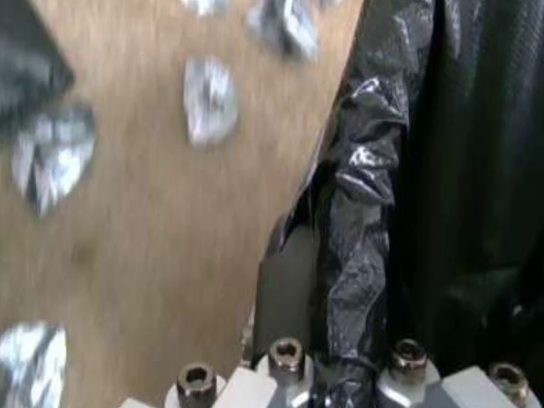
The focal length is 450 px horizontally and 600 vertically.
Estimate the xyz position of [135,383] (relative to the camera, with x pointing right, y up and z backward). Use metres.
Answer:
(-0.091, -0.091, -0.299)

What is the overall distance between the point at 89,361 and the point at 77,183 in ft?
0.32

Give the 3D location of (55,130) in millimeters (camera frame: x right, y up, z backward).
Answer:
(-157, 40, -332)

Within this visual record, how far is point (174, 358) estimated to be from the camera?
1.022 feet

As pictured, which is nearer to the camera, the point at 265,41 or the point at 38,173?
the point at 38,173

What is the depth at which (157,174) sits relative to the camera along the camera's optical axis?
350mm

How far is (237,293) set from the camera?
0.34m

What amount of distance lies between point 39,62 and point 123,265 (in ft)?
0.42

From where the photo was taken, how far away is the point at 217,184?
14.37 inches

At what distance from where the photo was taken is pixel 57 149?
32.9 centimetres

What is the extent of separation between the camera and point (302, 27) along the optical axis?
1.442 feet

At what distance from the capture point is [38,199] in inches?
12.46

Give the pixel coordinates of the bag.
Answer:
(353,209)

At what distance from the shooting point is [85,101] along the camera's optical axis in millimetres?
347

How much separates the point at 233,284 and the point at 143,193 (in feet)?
0.28

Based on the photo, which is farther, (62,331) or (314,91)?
(314,91)

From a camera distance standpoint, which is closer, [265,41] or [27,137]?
[27,137]

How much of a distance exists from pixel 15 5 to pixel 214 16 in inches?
6.13
